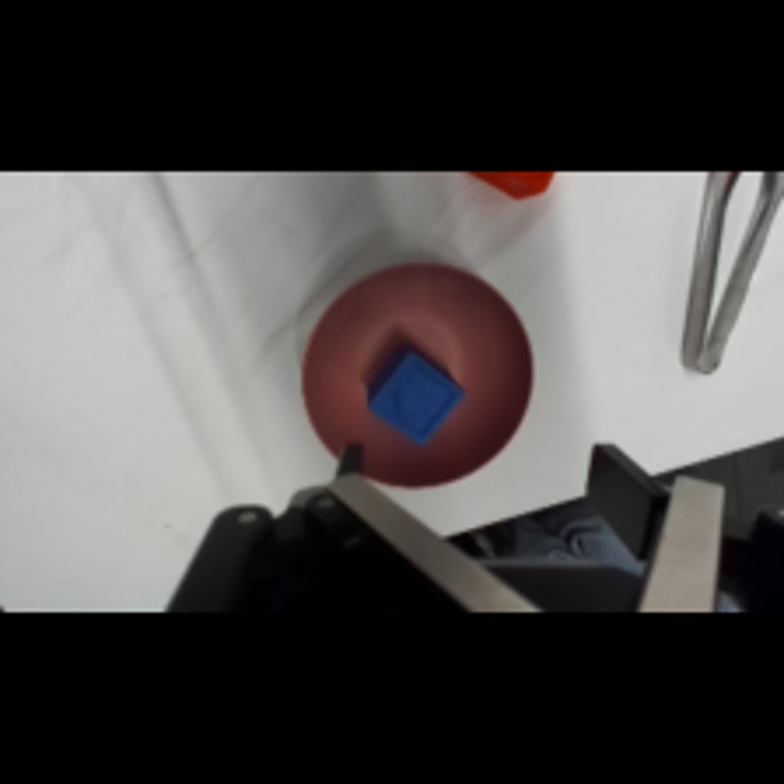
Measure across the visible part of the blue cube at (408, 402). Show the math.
Actual size ≈ 6.1 cm
Edge pixels: (390, 426), (437, 365)
Size in the image = √((437 - 390)² + (426 - 365)²) = 77 px
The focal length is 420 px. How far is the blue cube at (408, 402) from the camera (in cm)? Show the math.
Depth = focal length · actual size / size in the image = 420 · 6.1 / 77 = 33.3 cm
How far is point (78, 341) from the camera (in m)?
0.348
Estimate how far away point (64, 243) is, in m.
0.326
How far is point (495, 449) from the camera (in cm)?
34.4
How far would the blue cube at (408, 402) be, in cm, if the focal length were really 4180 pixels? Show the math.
Depth = focal length · actual size / size in the image = 4180 · 6.1 / 77 = 331.1 cm
